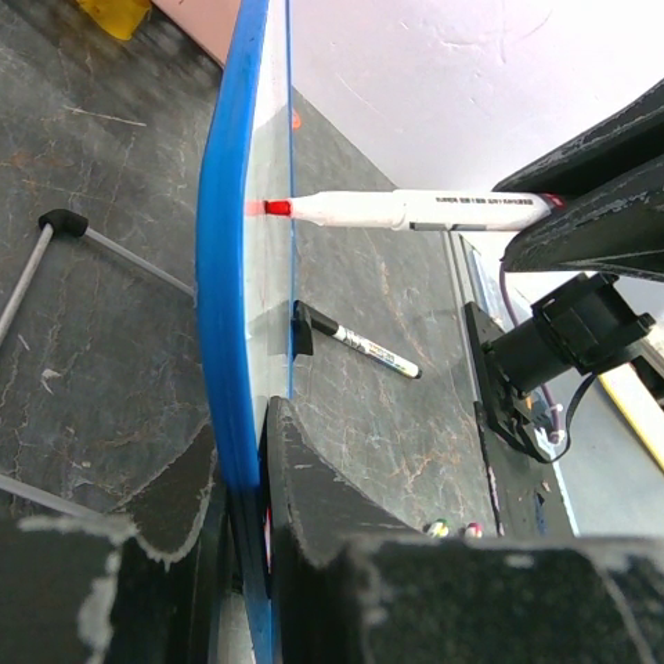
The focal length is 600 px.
Input: Gripper needs to go left or right to reach the marker at 324,324?
Output: right
Input: 40cm forward along the gripper axis — would that still leave it short of the marker at 324,324?
Output: nope
